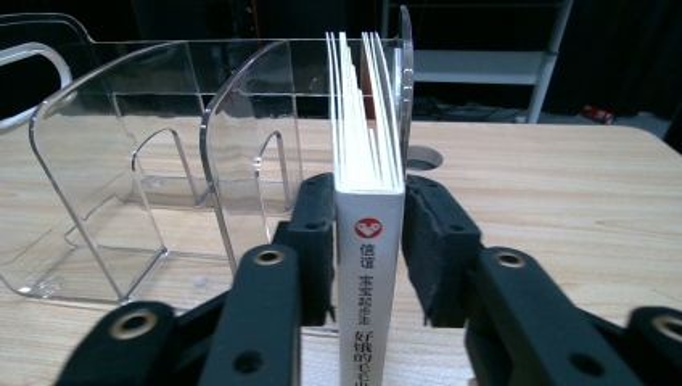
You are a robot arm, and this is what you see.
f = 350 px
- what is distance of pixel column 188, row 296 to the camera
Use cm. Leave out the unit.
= 21.9
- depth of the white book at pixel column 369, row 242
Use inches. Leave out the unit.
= 3.5
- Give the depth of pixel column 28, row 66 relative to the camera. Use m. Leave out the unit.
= 0.225
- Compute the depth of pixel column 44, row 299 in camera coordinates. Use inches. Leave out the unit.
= 8.8
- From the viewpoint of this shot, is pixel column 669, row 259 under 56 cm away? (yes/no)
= Yes.
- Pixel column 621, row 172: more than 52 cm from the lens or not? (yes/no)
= No.
